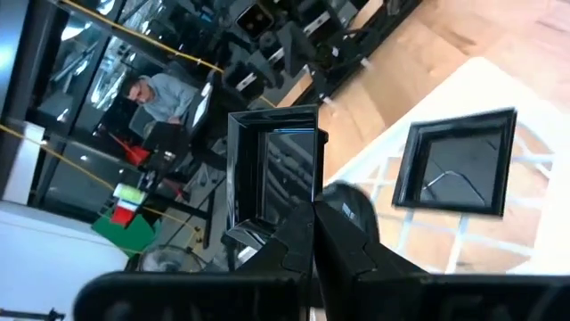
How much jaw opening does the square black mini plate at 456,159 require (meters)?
about 0.063 m

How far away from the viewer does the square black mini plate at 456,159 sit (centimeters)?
about 17.2 cm

